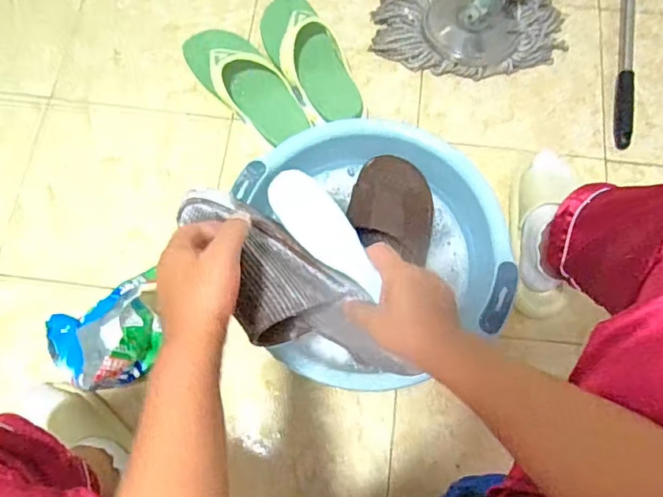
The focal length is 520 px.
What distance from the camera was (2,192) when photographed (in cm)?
85.5

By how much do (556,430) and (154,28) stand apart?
35.78 inches

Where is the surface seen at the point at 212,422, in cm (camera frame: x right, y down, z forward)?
(-7.7, 11.3, 33.7)

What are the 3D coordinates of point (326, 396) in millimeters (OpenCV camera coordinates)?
(-7, 215, 757)

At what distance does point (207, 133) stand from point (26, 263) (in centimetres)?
34.8

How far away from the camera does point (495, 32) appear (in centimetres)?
87.9

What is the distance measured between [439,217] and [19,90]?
2.440ft

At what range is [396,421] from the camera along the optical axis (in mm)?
742

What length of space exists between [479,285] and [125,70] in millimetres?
691

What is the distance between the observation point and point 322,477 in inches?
28.43

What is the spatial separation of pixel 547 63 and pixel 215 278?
793 mm

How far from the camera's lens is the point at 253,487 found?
0.709m

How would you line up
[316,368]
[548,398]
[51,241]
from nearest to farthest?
[548,398]
[316,368]
[51,241]

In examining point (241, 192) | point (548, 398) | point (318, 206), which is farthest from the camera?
point (241, 192)

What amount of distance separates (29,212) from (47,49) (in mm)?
308

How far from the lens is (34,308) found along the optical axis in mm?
794

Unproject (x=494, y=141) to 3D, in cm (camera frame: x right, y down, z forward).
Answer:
(28.0, -18.3, 90.0)

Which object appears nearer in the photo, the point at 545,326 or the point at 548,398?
the point at 548,398

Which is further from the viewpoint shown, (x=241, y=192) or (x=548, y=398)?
(x=241, y=192)

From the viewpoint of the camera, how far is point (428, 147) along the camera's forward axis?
0.719 meters

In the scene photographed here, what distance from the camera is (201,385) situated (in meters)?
0.344

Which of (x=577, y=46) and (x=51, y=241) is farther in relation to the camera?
(x=577, y=46)

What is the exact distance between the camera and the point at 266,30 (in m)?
0.914
